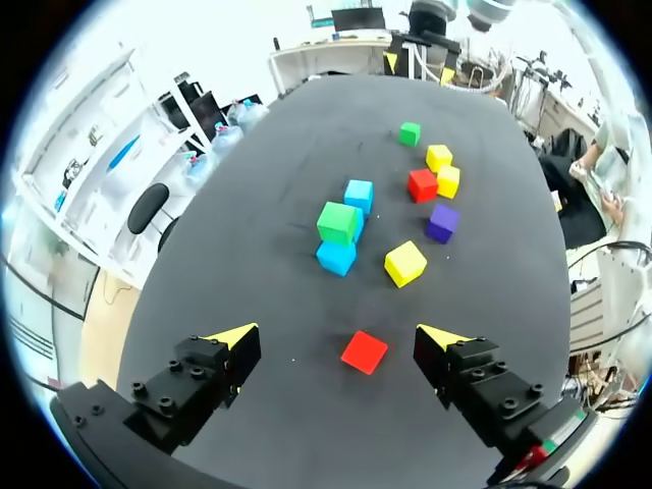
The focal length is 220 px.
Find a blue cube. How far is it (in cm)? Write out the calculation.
Location: (359, 196)
Edges: (344, 195), (371, 198)
Size in the image = √((371 - 344)² + (198 - 195)²) = 27 px
Physical size ≈ 3.3 cm
Depth = focal length · physical size / size in the image = 220 · 3.3 / 27 = 26.9 cm
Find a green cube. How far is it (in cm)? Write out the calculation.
Location: (338, 219)
Edges: (332, 243), (341, 204)
Size in the image = √((341 - 332)² + (243 - 204)²) = 40 px
Physical size ≈ 3.9 cm
Depth = focal length · physical size / size in the image = 220 · 3.9 / 40 = 21.4 cm
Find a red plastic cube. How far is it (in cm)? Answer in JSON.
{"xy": [363, 354], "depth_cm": 16.6}
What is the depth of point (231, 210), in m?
0.32
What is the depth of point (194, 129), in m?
1.11
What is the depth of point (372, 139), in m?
0.35
